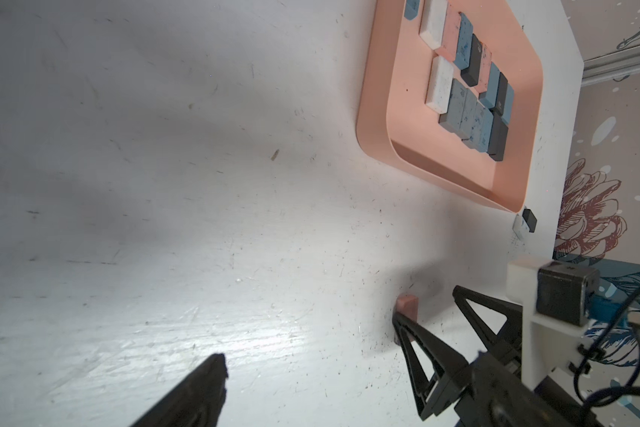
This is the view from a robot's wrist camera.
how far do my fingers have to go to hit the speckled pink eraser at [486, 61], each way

right 16.6 cm, up 11.0 cm and forward 28.9 cm

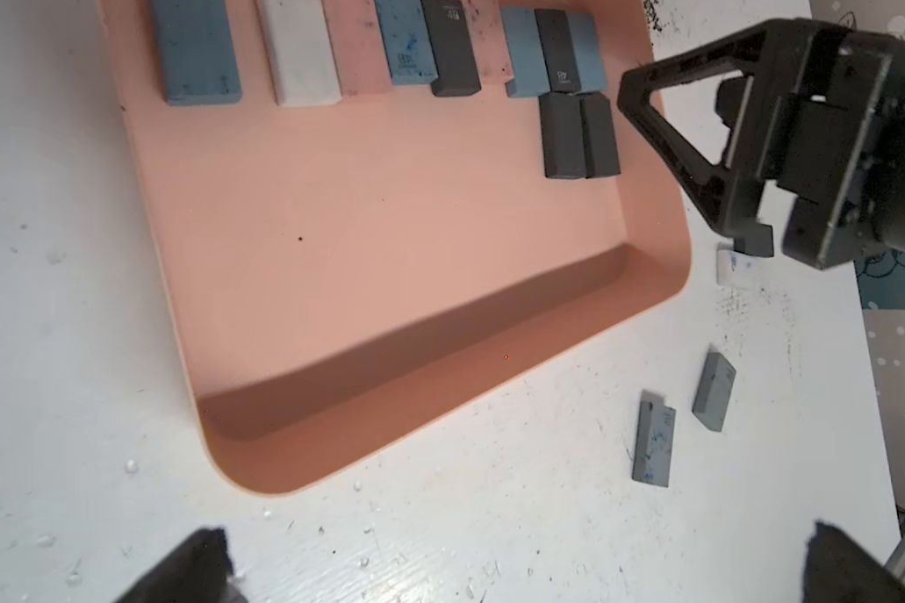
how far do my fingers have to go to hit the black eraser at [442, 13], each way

left 3.4 cm, up 4.2 cm and forward 23.8 cm

